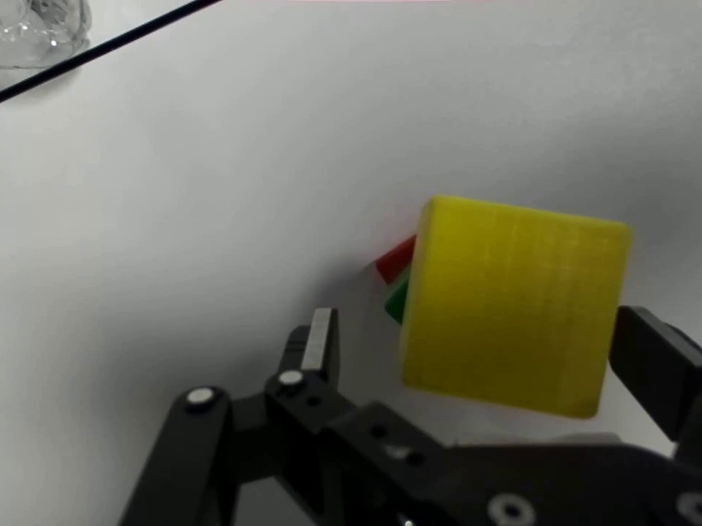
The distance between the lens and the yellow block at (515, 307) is 13.7 cm.
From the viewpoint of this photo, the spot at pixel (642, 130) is 25.5 cm away.
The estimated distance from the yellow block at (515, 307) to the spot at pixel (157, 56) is 24.3 cm.
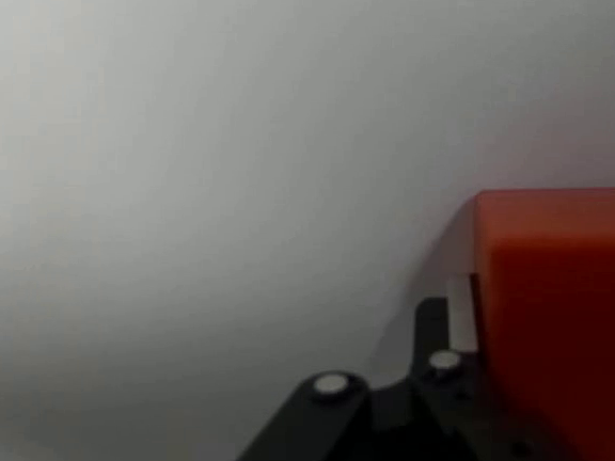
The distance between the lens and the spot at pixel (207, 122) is 17.3 cm.
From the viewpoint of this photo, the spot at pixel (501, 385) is 12.9 cm away.
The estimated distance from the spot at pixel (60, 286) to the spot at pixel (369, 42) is 9.1 cm.
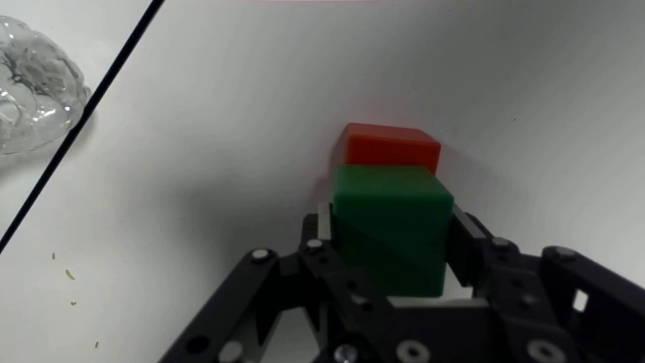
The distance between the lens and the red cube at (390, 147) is 19.0 cm.
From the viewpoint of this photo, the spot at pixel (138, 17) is 22.0 cm away.
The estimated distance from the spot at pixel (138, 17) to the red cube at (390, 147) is 17.9 cm.
